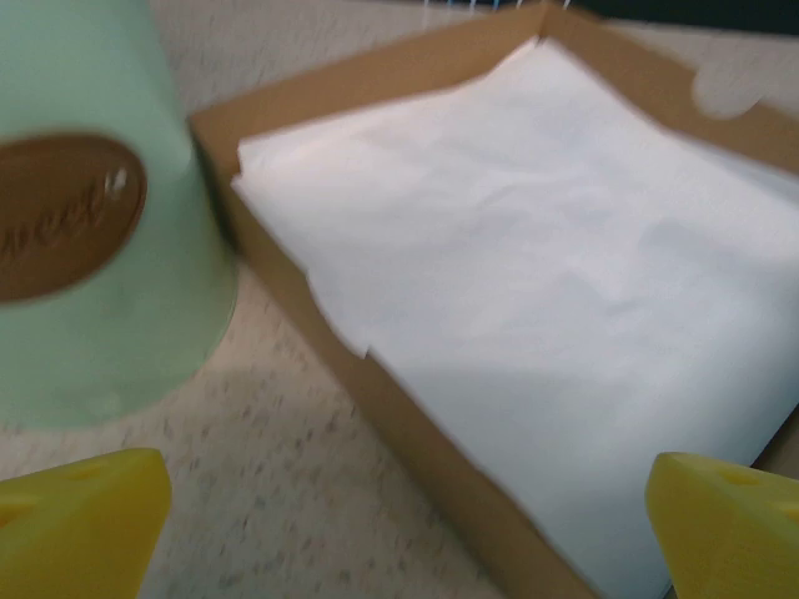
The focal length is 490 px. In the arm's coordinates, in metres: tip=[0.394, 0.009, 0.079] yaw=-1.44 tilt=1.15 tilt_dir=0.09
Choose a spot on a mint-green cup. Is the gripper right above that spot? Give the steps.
Mint-green cup: at (150, 337)
Going straight down, the gripper lands at: (387, 552)
Gap right in the picture ≈ -0.078 m
Gap up in the picture ≈ 0.054 m
Picture right, in the arm's axes = (cos(yaw), sin(yaw)) = (cos(-1.44), sin(-1.44)) = (0.130, -0.991)
Picture up, in the arm's axes = (-sin(yaw), cos(yaw)) = (0.991, 0.130)
Move = gap right · picture right + gap up · picture up = -0.078 · (0.130, -0.991) + 0.054 · (0.991, 0.130) = (0.043, 0.084) m
Target = tip + move = (0.394, 0.009) + (0.043, 0.084) = (0.437, 0.093) m
Length of the move = √(0.043² + 0.084²) = 0.094 m
Lined up (within 0.02 m)? 0.094 ≥ 0.02, so no
